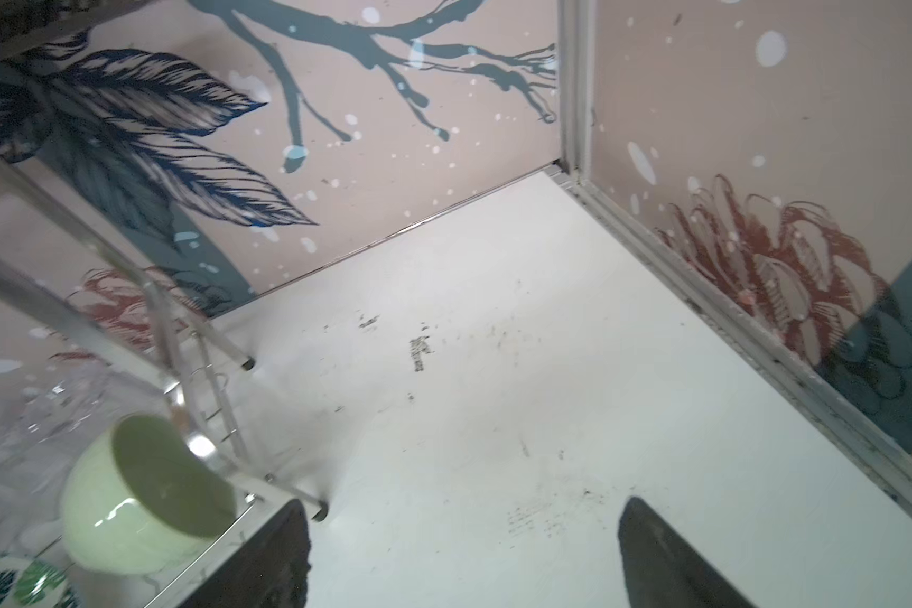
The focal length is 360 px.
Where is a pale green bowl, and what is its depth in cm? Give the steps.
Location: (148, 507)
Edge pixels: (84, 452), (187, 560)
Apparent span = √((187 - 84)² + (560 - 452)²) = 149 px
Real span ≈ 9.9 cm
Depth = focal length · real span / apparent span = 360 · 9.9 / 149 = 23.9 cm
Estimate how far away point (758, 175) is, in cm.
33.0
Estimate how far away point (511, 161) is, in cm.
59.7
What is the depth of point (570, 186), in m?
0.586
